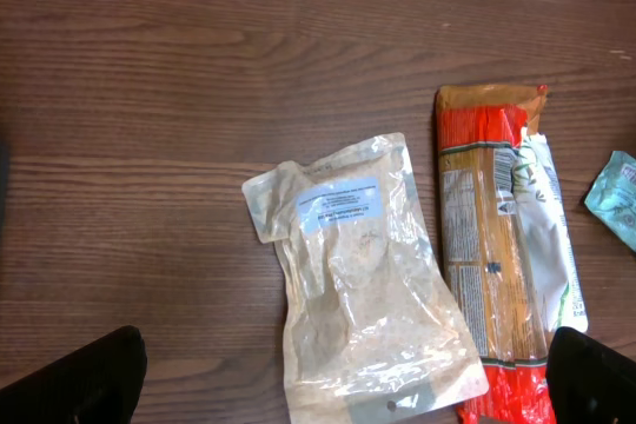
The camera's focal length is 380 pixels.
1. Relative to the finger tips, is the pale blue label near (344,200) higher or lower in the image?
Higher
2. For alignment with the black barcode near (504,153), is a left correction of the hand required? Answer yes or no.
No
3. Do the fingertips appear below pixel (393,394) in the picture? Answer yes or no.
No
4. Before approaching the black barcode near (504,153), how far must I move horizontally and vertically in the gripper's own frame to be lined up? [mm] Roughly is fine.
136 right; 22 down
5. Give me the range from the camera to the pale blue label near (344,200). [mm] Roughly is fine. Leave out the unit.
312
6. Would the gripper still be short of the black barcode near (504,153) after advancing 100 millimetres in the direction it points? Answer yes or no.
Yes
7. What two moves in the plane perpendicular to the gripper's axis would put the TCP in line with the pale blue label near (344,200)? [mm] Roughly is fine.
4 right; 56 down
